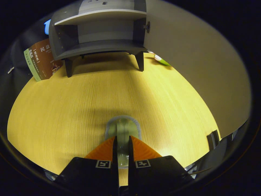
Q1. So is pixel (96, 141) further from the camera than 10 centimetres, would you say?
A1. yes

Q2. In this picture, how far from the camera is the yellow wooden table @ (55, 109)? Roughly is fine.
A2. 20 centimetres from the camera.

Q3. Please report how much more distance separates the camera from pixel (147, 88) than from pixel (71, 120). Roughly is fine.
A3. by 11 centimetres

Q4. Give the depth of pixel (105, 127) relative to the camera. Roughly is fine.
A4. 19 centimetres, roughly.

Q5. Need the farther of pixel (74, 42) and pixel (195, 98) from the camera.
A5. It's pixel (74, 42).

Q6. What distance separates pixel (125, 148) from the camera? Roughly is fine.
A6. That's 12 centimetres.

Q7. distance from the yellow wooden table @ (55, 109) to pixel (125, 148)? Roughly is fine.
A7. Around 24 centimetres, point to point.

